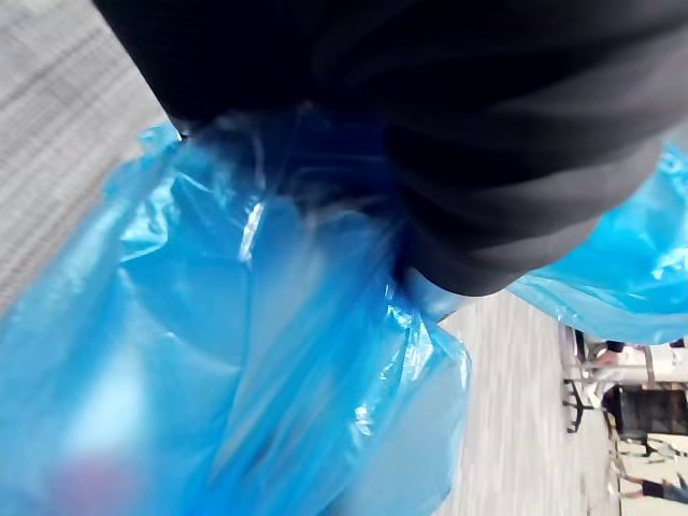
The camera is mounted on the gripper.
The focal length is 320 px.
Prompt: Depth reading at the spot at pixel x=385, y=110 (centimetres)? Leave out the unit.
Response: 6.9

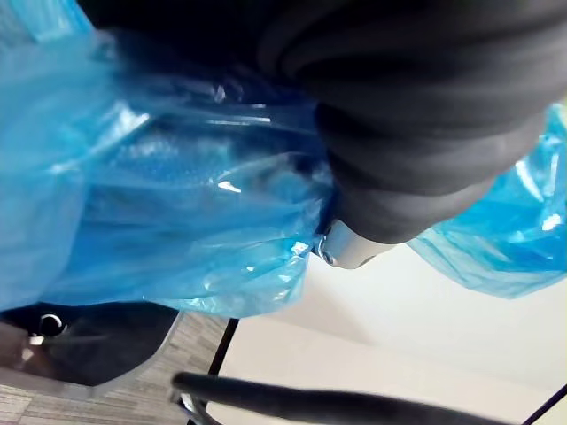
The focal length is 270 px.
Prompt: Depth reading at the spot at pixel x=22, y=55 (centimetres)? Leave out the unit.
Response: 8.9

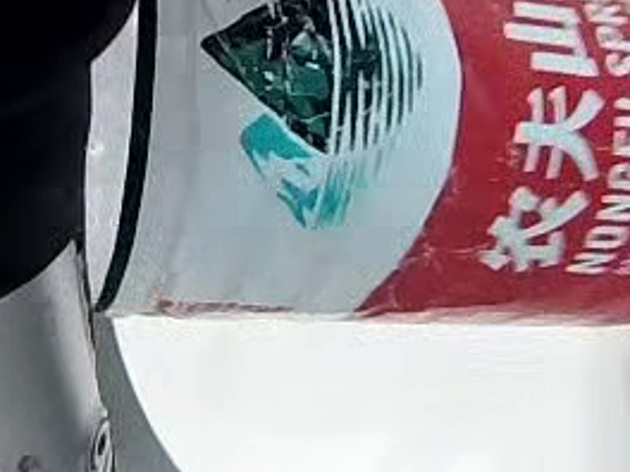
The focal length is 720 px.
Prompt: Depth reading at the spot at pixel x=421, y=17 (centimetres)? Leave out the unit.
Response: 9.3

